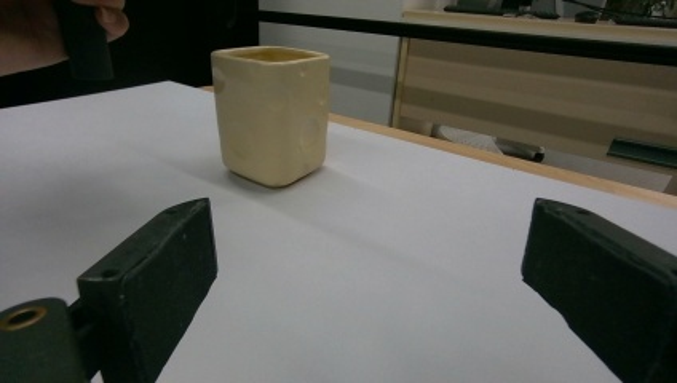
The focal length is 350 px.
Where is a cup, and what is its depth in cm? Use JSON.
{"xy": [272, 112], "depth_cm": 27.3}
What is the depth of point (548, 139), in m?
1.286
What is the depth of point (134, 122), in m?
0.453
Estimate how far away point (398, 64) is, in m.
1.458
